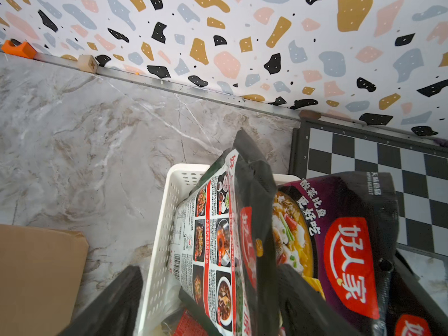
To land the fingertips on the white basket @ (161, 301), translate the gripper 0.074 meters left, 0.212 meters down and 0.108 meters forward.
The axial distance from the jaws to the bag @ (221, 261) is 0.049 meters.
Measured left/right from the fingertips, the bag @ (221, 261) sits 0.010 meters right.
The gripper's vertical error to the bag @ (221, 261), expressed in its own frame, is 0.054 meters down.
